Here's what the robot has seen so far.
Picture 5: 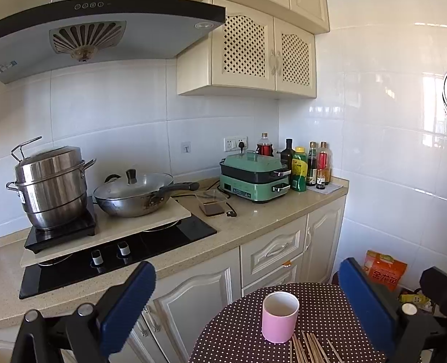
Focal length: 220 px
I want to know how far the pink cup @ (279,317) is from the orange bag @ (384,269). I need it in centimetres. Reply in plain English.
The Euclidean distance from the pink cup @ (279,317) to the orange bag @ (384,269) measures 101.0 cm.
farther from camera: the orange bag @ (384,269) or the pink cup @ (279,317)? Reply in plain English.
Of the orange bag @ (384,269) and the pink cup @ (279,317), the camera is farther from the orange bag.
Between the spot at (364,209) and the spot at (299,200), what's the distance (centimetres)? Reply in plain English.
The straight-line distance between the spot at (364,209) and the spot at (299,200) is 45.8 cm.
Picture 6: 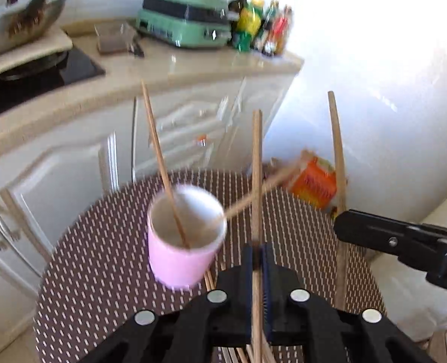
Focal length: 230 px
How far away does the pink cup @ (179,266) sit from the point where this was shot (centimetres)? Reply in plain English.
In camera coordinates, the pink cup @ (179,266) has a depth of 22.8 cm.
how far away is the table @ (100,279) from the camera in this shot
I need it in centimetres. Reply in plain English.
The distance between the lens and the table @ (100,279) is 24.9 cm.
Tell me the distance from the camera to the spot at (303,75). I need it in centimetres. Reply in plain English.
Looking through the camera, the spot at (303,75) is about 97.3 cm away.
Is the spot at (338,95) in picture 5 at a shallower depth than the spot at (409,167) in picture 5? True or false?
false
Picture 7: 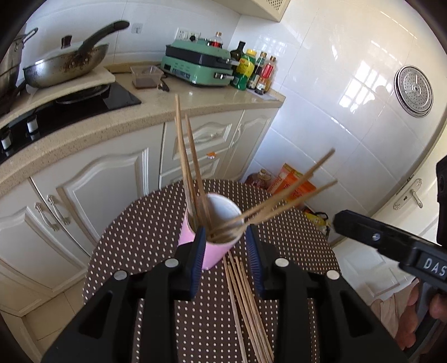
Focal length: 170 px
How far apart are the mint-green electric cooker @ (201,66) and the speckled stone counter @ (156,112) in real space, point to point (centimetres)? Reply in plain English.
The 3D distance between the mint-green electric cooker @ (201,66) and the speckled stone counter @ (156,112) comes to 32.2 cm.
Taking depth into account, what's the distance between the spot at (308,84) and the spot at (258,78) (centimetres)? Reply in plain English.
The direct distance between the spot at (308,84) and the spot at (258,78) works out to 29.7 cm.
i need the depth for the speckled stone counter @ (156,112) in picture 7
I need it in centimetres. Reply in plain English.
The camera is separated from the speckled stone counter @ (156,112) in picture 7 by 39.6 cm.
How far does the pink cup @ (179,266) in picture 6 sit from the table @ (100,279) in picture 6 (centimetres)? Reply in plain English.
The segment joining the table @ (100,279) in picture 6 and the pink cup @ (179,266) in picture 6 has a length of 11.9 cm.
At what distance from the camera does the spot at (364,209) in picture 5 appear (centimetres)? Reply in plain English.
The spot at (364,209) in picture 5 appears at a camera distance of 110.5 cm.
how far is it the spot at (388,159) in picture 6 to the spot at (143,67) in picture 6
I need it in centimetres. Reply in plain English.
The segment joining the spot at (388,159) in picture 6 and the spot at (143,67) in picture 6 has a length of 104.1 cm.
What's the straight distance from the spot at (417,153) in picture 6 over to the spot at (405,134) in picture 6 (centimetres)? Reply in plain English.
The segment joining the spot at (417,153) in picture 6 and the spot at (405,134) in picture 6 has a length of 10.6 cm.
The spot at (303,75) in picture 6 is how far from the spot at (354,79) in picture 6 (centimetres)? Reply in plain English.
The distance separating the spot at (354,79) in picture 6 and the spot at (303,75) in picture 6 is roughly 24.5 cm.
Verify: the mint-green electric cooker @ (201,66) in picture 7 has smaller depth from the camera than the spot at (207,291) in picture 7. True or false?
false
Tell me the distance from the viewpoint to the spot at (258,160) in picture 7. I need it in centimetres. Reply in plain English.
The image puts the spot at (258,160) in picture 7 at a depth of 122.4 cm.
